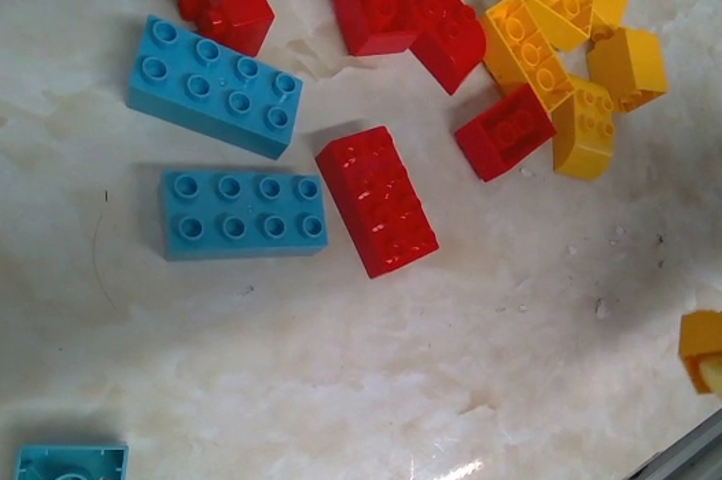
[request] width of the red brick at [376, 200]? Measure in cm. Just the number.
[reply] 3.7
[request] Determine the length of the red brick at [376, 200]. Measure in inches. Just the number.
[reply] 2.5
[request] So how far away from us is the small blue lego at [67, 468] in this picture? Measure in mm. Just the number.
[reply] 180
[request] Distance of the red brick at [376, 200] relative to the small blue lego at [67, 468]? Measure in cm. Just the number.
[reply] 15.9
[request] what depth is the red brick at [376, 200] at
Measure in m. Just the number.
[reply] 0.246
